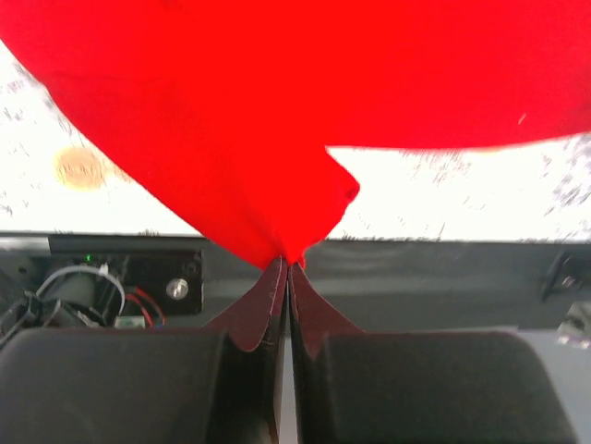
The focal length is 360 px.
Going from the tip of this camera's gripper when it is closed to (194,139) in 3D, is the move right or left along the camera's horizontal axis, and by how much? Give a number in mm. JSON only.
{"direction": "left", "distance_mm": 71}

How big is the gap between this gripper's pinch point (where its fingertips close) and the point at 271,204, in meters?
0.16

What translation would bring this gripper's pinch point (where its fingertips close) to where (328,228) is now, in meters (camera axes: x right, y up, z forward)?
(0.039, 0.016, 0.188)

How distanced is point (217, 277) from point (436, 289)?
0.24 metres

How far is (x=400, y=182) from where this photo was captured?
33.9cm

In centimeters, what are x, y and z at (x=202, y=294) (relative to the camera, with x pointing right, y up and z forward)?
(-8.3, -6.7, 35.2)

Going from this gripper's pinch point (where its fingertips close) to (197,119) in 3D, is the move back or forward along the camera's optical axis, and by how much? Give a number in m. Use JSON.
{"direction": "forward", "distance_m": 0.124}

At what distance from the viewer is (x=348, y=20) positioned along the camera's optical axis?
10.38 inches

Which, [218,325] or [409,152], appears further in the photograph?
[409,152]

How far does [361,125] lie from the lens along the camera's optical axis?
0.30 m

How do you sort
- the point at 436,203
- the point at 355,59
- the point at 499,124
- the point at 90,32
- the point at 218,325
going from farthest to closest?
the point at 436,203 > the point at 499,124 > the point at 355,59 > the point at 90,32 > the point at 218,325

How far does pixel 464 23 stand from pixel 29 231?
0.39 metres

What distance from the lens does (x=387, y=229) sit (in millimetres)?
359

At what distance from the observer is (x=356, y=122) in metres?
0.30

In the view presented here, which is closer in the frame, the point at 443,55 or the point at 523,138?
the point at 443,55

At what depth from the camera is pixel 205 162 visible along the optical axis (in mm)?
286

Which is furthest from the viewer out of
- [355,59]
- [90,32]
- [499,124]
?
[499,124]

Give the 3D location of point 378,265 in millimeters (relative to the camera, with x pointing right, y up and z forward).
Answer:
(93, -42, 377)

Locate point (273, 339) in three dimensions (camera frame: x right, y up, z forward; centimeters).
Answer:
(-0.3, -2.3, 7.5)

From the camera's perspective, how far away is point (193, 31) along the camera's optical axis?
9.97 inches

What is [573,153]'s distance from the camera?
0.36 meters

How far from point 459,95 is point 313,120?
126 millimetres

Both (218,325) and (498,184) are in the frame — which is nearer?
(218,325)

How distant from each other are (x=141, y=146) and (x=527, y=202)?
0.38 metres

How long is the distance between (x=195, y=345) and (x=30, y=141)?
30.8 cm

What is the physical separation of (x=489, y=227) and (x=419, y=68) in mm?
191

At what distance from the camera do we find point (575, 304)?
1.506 feet
